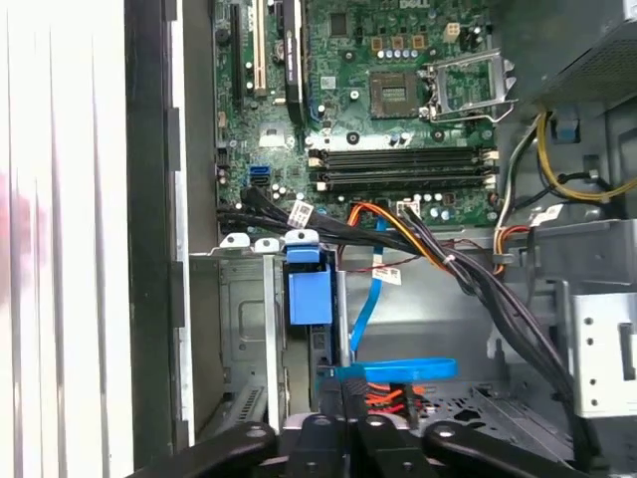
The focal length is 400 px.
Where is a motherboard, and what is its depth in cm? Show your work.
Position in the image: (330, 99)
Edges: (217, 113), (482, 113)
Apparent size = 482 - 217 = 265 px
True size: about 23.2 cm
Distance from the camera = focal length * true size / apparent size = 400 * 23.2 / 265 = 35.0 cm
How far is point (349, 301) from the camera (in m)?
0.358
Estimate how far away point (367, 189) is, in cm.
33.4
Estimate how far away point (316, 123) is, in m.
0.348
